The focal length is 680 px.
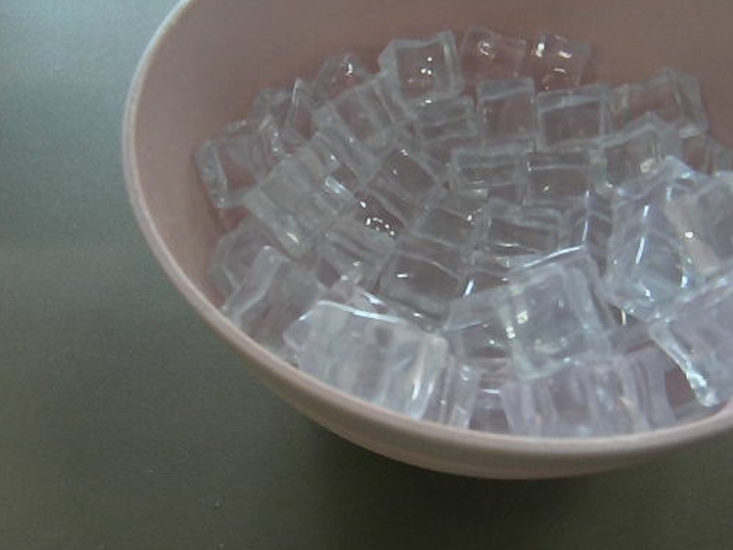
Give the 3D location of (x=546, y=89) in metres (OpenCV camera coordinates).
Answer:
(0.064, -0.066, 0.245)

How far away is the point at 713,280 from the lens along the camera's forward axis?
0.171 meters

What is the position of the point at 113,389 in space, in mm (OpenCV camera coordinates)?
(-89, 40, 236)

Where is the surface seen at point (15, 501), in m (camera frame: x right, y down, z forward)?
(-0.113, 0.073, 0.213)

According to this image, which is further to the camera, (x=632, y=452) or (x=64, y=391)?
(x=64, y=391)

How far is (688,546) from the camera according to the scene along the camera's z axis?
20.5 centimetres

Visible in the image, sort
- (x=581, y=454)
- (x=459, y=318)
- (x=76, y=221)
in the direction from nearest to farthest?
(x=581, y=454)
(x=459, y=318)
(x=76, y=221)

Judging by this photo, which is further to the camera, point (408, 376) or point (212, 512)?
point (212, 512)

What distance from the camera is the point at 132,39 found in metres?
0.347

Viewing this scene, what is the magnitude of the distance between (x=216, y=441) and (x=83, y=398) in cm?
5.1

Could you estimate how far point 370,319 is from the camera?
0.475 ft

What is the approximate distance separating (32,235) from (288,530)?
0.162 metres

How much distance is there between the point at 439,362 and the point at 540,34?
0.160m

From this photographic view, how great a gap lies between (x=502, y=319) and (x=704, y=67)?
12.7 cm

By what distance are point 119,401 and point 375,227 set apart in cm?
10.8

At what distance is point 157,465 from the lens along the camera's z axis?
220 mm

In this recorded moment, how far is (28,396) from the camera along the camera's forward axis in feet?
0.770

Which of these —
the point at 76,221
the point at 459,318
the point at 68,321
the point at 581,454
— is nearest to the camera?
the point at 581,454

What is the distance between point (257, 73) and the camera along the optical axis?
0.231 metres

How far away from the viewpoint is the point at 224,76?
8.57 inches

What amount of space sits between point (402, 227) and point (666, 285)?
0.081 metres

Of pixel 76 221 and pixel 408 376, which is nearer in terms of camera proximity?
pixel 408 376

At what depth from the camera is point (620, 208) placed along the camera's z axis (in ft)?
0.677
